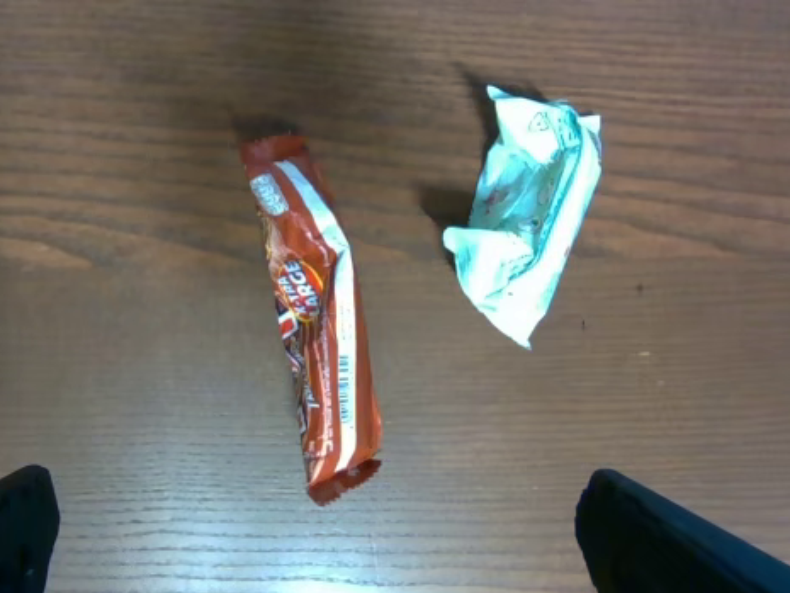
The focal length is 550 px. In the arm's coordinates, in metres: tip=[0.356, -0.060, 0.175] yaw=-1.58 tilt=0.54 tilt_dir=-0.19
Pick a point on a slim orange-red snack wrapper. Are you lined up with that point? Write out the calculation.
Slim orange-red snack wrapper: pixel (311, 265)
Spot straight below the gripper: (274, 399)
Offset right in the picture ≈ 0.015 m
Offset up in the picture ≈ 0.065 m
Picture right, in the arm's axes = (cos(yaw), sin(yaw)) = (cos(-1.58), sin(-1.58)) = (-0.009, -1.000)
Picture up, in the arm's axes = (-sin(yaw), cos(yaw)) = (1.000, -0.009)
Move = offset right × picture right + offset up × picture up = 0.015 × (-0.009, -1.000) + 0.065 × (1.000, -0.009) = (0.065, -0.016) m
New position = tip + move = (0.356, -0.060) + (0.065, -0.016) = (0.421, -0.076) m
Distance to move = √(0.065² + (-0.016)²) = 0.067 m
Lined up (within 0.02 m)? 0.067 ≥ 0.02, so no
